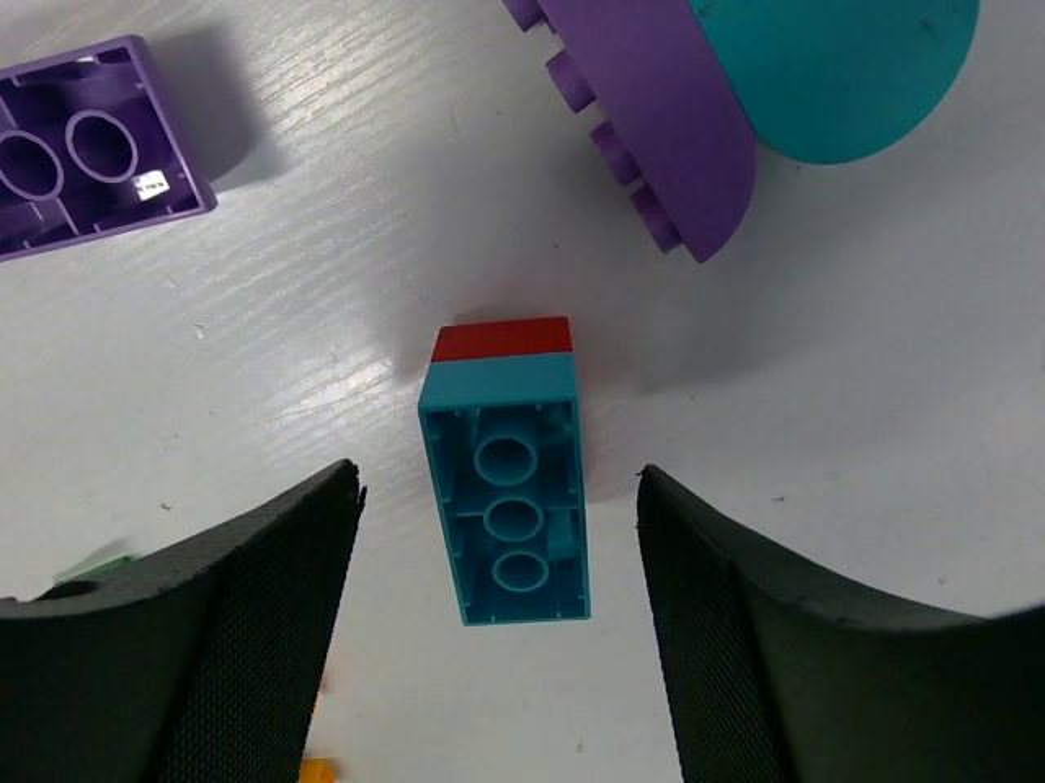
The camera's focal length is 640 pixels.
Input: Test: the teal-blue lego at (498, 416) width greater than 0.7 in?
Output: Yes
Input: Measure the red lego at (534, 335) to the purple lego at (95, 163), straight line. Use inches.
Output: ~3.8 in
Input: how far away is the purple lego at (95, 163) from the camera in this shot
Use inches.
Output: ~4.9 in
